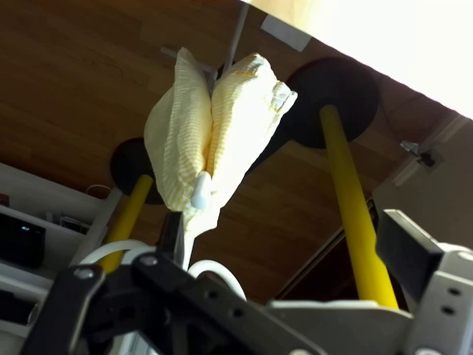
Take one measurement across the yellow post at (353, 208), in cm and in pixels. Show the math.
Real size ≈ 6.2 cm
Edges: (340, 213), (366, 205)
Size in pixels = √((366 − 340)² + (213 − 205)²) = 27 px
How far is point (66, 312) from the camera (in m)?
0.091
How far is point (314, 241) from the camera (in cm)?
173.0
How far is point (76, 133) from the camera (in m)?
1.556
